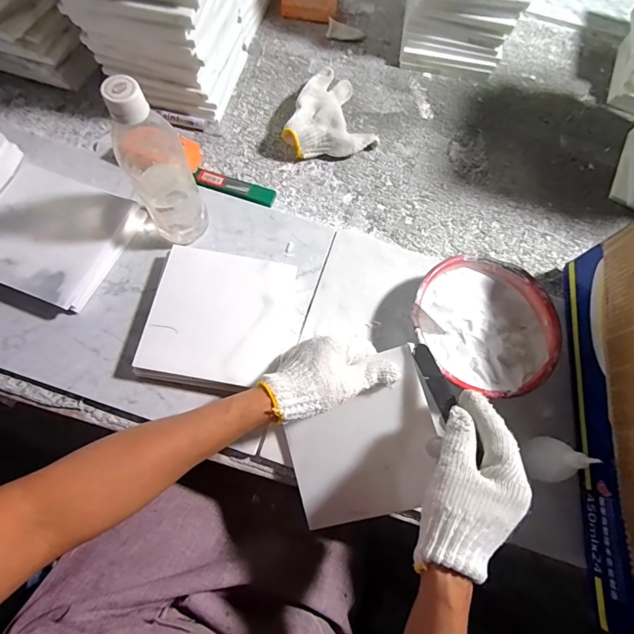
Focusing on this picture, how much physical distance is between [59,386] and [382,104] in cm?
60.4

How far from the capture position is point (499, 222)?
0.550 metres

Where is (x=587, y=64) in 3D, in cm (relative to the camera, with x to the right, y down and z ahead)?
(47.4, -44.3, 66.9)

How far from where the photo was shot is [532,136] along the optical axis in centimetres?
60.9

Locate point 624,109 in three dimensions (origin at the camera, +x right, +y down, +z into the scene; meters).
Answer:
(0.501, -0.339, 0.623)

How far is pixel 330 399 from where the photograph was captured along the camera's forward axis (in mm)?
360

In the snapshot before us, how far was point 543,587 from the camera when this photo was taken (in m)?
1.047

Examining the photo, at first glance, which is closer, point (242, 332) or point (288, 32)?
point (242, 332)

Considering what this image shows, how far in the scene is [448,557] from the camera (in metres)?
0.274

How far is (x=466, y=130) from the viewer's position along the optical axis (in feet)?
1.991

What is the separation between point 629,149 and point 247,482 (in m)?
0.766

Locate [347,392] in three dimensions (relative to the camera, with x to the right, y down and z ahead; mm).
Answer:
(29, 72, 363)

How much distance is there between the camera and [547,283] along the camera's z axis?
1.712 feet

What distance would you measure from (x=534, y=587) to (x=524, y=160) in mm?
1128

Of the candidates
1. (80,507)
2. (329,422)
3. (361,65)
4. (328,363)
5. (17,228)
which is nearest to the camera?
(80,507)

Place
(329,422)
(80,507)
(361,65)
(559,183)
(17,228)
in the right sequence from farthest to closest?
(361,65), (559,183), (17,228), (329,422), (80,507)

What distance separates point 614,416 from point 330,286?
1.088ft

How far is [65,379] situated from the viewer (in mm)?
429

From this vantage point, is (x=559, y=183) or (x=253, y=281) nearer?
(x=253, y=281)

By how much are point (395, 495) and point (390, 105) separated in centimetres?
57.0

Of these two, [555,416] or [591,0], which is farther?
[591,0]

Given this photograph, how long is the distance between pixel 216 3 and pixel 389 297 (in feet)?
1.397

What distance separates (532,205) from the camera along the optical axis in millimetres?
563
